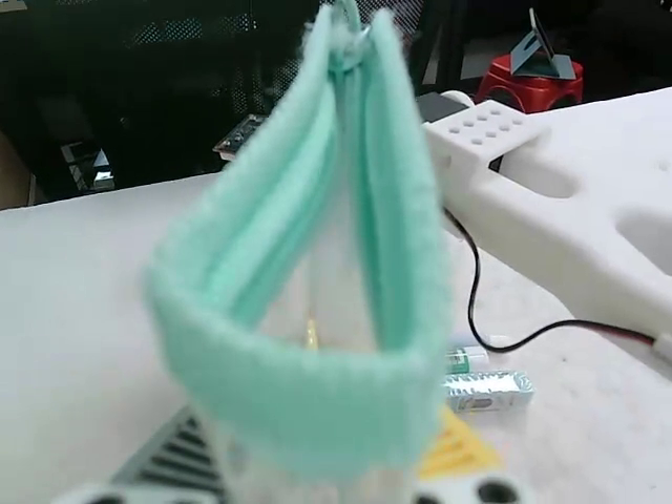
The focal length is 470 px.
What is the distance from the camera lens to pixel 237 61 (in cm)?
54.9

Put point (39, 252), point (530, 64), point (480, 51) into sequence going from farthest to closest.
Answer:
1. point (480, 51)
2. point (530, 64)
3. point (39, 252)

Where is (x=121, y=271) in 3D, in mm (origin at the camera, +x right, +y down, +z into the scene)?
(-174, 16, 386)

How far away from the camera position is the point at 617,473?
0.242 metres

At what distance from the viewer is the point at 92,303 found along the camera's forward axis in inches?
14.09

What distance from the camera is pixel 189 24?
1.643 feet

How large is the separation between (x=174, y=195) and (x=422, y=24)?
1.264ft

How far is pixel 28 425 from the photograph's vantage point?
10.99 inches

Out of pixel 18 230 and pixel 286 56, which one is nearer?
pixel 18 230

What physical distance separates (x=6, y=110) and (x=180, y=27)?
4.195ft

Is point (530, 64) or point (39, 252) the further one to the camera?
point (530, 64)

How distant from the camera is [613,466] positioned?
24.5 cm

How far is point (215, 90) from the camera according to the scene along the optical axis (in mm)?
577

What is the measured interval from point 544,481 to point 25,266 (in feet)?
1.345

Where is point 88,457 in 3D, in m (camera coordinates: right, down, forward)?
(-0.136, 0.113, 0.261)

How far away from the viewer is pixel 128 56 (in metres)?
0.523

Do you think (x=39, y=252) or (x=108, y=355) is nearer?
(x=108, y=355)

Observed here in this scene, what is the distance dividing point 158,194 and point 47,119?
127.8cm

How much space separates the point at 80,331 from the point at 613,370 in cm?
35.4

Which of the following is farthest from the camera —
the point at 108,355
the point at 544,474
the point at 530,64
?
the point at 530,64

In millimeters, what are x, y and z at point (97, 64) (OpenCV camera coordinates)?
(-267, -210, 534)

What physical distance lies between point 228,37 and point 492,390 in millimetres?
448

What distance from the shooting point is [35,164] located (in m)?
1.558
